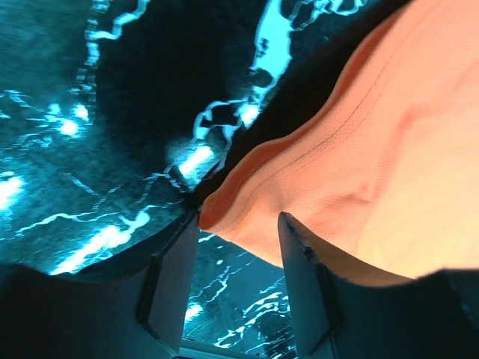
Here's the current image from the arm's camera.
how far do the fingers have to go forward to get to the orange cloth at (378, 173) 2.7 cm
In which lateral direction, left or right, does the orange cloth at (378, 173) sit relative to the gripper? right
